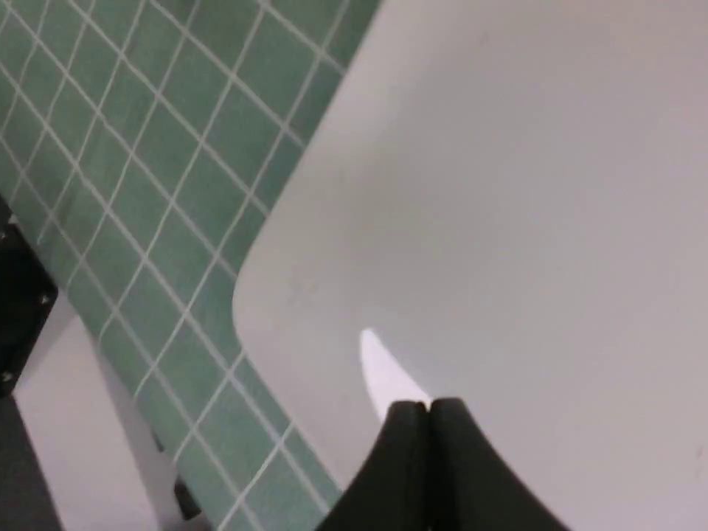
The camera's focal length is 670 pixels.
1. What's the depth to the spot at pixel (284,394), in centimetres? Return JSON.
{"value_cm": 33.6}
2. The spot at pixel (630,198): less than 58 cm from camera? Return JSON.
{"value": true}
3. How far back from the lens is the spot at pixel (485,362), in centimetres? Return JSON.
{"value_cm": 27.5}
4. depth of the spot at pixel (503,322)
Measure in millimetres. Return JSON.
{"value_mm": 270}
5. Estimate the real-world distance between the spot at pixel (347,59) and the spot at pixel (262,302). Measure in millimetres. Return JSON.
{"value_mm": 132}
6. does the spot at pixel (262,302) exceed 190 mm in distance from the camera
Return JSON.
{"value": true}
